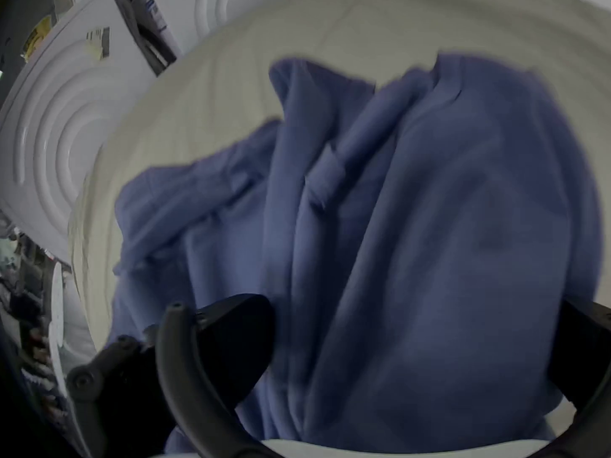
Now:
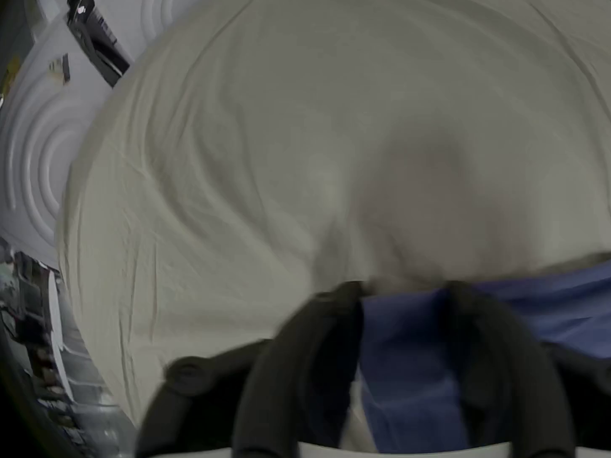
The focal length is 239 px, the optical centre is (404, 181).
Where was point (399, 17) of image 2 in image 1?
[537, 38]
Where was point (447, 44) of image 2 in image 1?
[584, 69]
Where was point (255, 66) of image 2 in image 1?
[419, 54]
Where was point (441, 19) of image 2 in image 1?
[568, 46]
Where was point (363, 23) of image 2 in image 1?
[513, 38]
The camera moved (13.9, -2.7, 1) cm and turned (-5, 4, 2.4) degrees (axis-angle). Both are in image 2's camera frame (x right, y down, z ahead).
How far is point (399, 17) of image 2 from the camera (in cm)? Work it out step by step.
Match in image 1: (537, 38)
Lens distortion: too large to triangulate
Depth by eye ≈ 20.6 cm
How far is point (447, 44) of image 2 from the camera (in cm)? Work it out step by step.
Match in image 1: (584, 69)
Lens distortion: too large to triangulate
Depth by eye ≈ 18.4 cm
